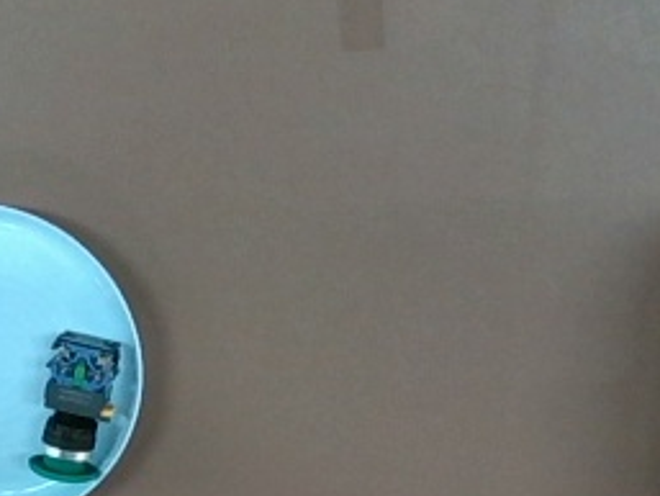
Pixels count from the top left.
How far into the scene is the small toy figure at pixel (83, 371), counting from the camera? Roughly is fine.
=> 541 millimeters
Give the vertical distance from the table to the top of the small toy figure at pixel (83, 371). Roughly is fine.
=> 28 millimeters
